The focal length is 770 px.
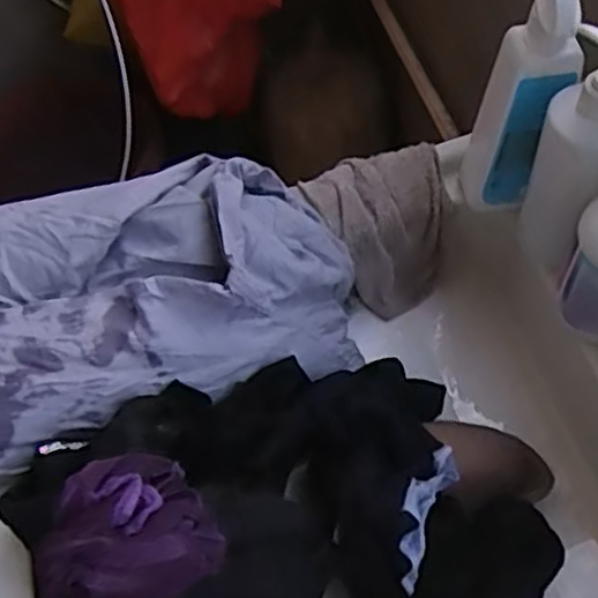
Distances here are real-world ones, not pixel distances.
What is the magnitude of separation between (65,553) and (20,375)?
0.486 ft

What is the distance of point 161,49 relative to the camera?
3.700 ft

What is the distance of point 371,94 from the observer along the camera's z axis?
1323 mm

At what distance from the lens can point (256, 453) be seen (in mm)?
562

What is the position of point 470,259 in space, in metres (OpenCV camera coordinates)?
(0.163, -0.039, 0.720)

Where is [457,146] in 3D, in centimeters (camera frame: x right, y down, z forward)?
(14.8, -14.4, 70.1)

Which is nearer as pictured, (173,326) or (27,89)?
(173,326)

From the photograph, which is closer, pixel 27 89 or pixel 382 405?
pixel 382 405

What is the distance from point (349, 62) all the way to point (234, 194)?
2.486ft

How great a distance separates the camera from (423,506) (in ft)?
1.760

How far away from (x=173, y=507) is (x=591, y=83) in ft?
1.294

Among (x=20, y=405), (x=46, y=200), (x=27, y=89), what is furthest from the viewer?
(x=27, y=89)

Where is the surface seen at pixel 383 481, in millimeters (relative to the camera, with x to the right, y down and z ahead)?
(61, 129, 558)

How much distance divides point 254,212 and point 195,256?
0.061 meters

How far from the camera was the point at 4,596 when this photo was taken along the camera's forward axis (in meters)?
0.581

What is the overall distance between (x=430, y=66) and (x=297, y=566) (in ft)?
2.589

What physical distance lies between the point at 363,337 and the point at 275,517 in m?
0.278

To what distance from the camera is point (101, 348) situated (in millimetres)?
587

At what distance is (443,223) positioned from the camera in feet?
2.333

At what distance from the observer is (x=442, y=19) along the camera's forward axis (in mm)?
1006

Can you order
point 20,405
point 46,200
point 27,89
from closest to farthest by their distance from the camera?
point 20,405
point 46,200
point 27,89

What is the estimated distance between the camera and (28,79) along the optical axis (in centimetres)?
152.6
